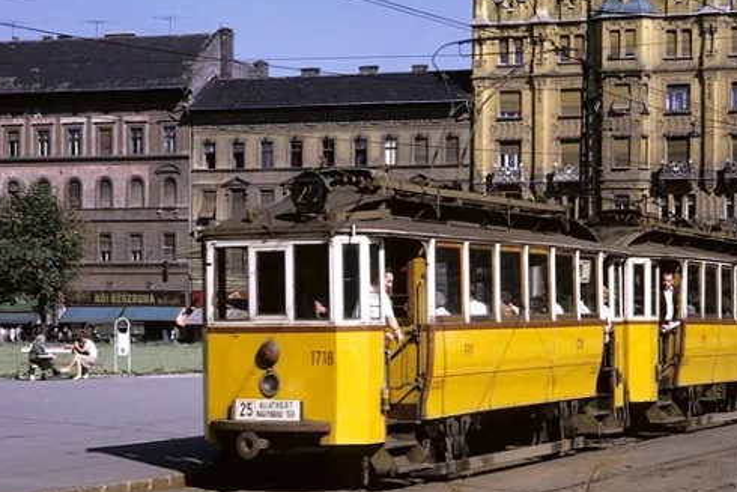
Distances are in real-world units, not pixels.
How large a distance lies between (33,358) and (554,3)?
45.0m

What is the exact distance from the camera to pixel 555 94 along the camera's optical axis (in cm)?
7618

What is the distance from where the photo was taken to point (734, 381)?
2497 cm

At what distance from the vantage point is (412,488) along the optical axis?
1526cm

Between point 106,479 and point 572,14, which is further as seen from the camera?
point 572,14

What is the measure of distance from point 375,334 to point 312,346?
64 centimetres

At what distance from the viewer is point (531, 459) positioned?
18.1m

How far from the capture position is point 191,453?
1800cm

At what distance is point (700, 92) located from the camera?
242 feet

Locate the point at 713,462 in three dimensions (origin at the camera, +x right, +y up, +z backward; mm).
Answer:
(4289, -2692, -18256)

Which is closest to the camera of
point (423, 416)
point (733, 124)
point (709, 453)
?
point (423, 416)

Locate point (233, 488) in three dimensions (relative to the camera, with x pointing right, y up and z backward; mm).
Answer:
(-1404, -2526, -15484)

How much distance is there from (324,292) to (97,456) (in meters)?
4.49

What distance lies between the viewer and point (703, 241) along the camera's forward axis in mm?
24593

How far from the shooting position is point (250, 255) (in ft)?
49.4

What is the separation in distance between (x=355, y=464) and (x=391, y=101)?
63.4m

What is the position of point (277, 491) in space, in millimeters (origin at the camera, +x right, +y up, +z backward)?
(-930, -2506, -15155)

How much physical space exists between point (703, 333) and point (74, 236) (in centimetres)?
5870

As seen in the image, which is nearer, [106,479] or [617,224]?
[106,479]

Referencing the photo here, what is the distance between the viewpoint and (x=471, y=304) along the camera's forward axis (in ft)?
52.0

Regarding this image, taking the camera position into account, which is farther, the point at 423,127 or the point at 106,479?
the point at 423,127

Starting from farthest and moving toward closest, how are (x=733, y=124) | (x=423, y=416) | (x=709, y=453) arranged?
(x=733, y=124) → (x=709, y=453) → (x=423, y=416)

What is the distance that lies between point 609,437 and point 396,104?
5666 cm
